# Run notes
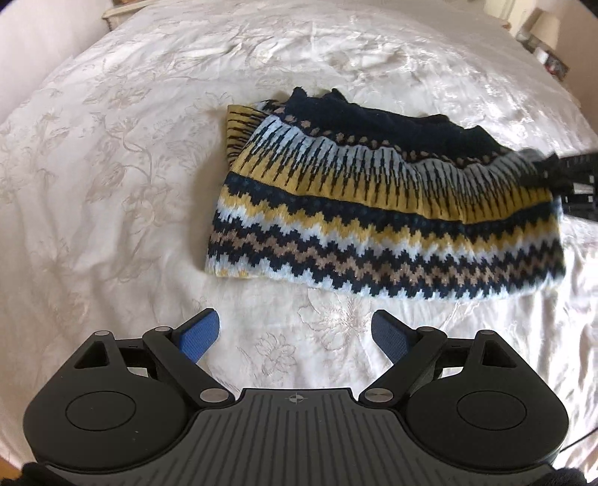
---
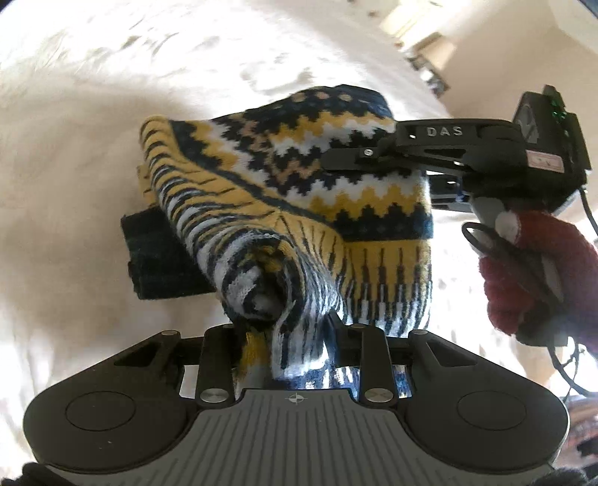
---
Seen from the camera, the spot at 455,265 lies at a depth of 48.8 centimeters.
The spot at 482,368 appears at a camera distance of 6.3 centimeters.
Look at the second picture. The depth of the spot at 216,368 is 7.3 centimeters.
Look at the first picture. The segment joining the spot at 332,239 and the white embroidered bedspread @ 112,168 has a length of 29.1 centimeters.
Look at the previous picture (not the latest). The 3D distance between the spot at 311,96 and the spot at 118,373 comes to 40.3 centimeters.
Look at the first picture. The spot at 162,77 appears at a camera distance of 39.4 centimeters.
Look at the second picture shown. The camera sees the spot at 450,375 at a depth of 6.3 centimeters.
